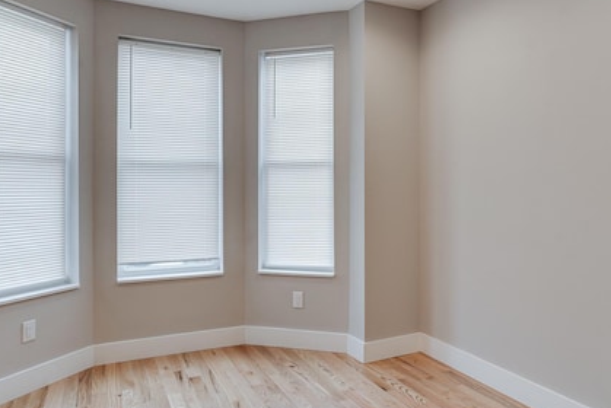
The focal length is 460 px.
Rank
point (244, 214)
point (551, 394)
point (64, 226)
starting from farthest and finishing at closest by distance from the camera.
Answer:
1. point (244, 214)
2. point (64, 226)
3. point (551, 394)

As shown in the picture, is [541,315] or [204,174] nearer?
[541,315]

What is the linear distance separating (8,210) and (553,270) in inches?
123

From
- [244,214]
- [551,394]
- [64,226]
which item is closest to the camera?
[551,394]

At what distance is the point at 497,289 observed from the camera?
282 cm

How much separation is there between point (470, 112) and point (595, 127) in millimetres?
858

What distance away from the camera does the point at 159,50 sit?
3375 mm

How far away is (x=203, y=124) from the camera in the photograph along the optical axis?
3.53 meters

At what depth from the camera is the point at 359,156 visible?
3282 mm

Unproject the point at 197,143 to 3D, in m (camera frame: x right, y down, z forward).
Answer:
(-0.83, -0.47, 3.51)

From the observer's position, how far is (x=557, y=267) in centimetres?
244

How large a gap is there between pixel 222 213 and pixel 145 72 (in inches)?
47.3

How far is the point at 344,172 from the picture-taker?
3.44m

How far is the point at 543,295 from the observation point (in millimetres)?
2532

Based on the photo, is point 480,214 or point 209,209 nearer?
point 480,214

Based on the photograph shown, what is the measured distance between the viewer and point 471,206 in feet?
9.80

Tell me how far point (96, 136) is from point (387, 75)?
2.11 metres

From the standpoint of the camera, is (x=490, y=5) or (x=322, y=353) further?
(x=322, y=353)

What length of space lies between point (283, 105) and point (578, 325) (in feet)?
7.95

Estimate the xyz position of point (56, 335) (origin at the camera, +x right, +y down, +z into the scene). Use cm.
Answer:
(-160, 84, 299)

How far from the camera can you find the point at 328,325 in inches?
139

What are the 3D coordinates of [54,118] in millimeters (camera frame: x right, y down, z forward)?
(-1634, -560, 2965)

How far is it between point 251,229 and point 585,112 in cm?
239
